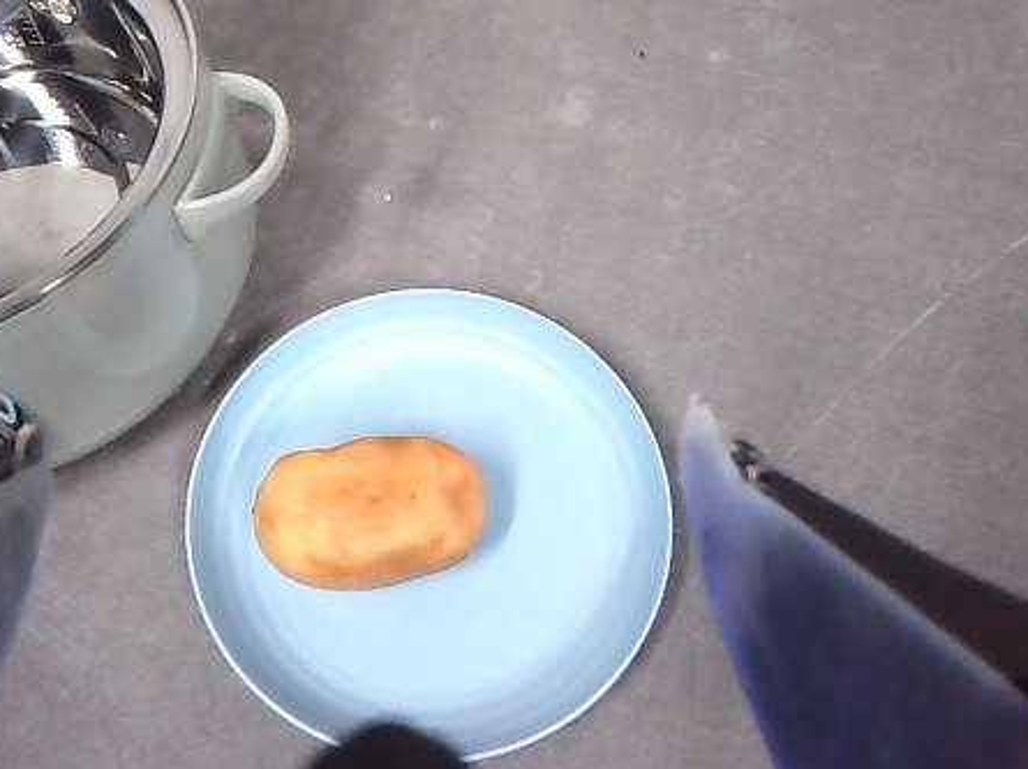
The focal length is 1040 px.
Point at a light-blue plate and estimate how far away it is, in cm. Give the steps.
Position in the image: (483, 652)
Opposite edges: (190, 490), (669, 551)
Apparent size = sqrt((669 - 190)^2 + (551 - 490)^2) = 483 px
Actual size ≈ 19.9 cm
Distance from the camera = focal length * actual size / apparent size = 1040 * 19.9 / 483 = 42.8 cm
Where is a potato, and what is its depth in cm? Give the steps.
Position in the image: (377, 511)
Opposite edges: (255, 512), (483, 512)
Apparent size = 483 - 255 = 228 px
Actual size ≈ 9.0 cm
Distance from the camera = focal length * actual size / apparent size = 1040 * 9.0 / 228 = 41.1 cm
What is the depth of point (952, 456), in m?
0.443
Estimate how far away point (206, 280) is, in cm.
44.9
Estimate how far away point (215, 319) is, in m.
0.470
